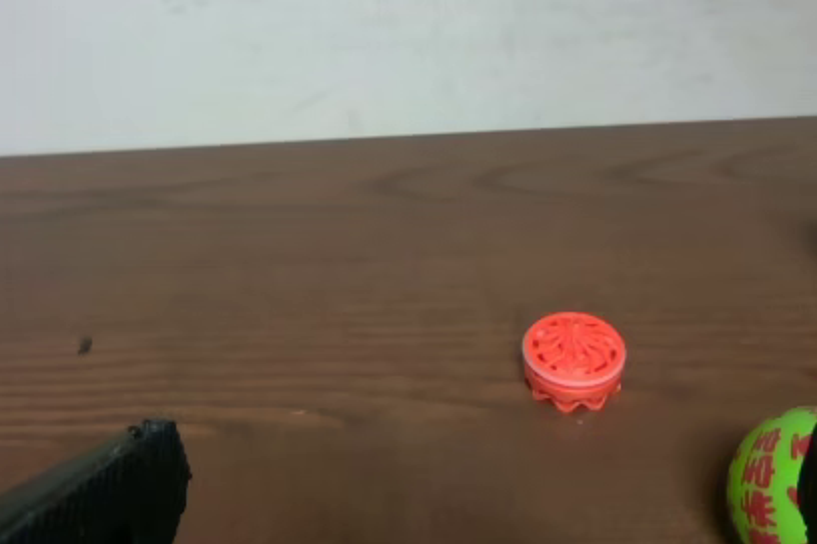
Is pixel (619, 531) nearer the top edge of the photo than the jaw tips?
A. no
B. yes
A

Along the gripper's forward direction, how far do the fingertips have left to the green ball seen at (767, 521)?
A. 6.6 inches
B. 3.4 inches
B

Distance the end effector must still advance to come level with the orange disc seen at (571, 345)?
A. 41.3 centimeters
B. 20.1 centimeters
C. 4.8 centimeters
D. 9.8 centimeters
B

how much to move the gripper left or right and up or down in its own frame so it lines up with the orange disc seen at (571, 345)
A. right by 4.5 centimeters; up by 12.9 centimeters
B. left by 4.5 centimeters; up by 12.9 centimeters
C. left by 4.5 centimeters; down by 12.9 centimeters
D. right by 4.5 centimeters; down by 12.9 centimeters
D

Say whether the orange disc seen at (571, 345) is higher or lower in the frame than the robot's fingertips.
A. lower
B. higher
B

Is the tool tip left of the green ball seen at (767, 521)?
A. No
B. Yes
B

